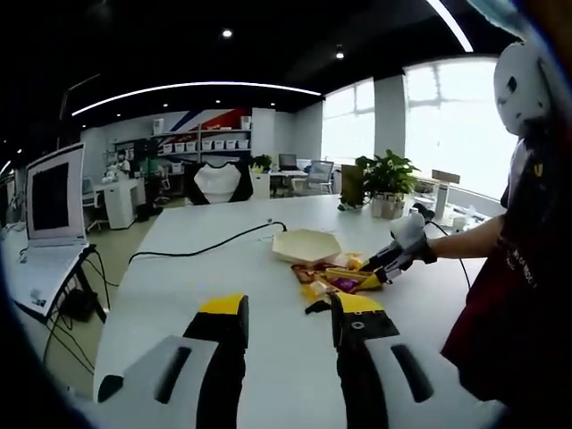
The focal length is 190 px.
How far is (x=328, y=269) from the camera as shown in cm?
42.9

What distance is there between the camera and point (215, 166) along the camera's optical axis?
3.850 ft

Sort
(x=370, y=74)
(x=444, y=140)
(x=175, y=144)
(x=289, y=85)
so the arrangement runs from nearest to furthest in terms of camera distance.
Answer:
(x=444, y=140) < (x=370, y=74) < (x=289, y=85) < (x=175, y=144)

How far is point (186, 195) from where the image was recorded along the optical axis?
1.041 metres

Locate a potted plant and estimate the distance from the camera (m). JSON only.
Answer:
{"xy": [386, 182], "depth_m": 0.902}

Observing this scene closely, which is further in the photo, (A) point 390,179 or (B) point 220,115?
(B) point 220,115

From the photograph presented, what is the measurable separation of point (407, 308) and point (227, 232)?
630mm

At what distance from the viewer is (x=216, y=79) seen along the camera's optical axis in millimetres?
2683

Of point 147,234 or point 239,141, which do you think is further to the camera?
point 239,141

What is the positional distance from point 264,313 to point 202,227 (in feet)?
1.718

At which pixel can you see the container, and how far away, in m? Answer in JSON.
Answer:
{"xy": [305, 246], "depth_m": 0.589}

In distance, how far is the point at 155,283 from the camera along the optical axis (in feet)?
1.130

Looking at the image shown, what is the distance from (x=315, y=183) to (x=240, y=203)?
204.2cm

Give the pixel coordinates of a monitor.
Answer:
[54,196]

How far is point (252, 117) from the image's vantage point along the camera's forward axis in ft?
15.039

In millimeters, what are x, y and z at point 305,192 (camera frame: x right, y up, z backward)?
(226, 325, -3073)

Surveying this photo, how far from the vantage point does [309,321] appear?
30.1 centimetres

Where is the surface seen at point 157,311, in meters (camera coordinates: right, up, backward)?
(-0.268, -0.199, -0.267)

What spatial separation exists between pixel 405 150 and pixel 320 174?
1427mm

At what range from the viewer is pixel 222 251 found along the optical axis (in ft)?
1.764
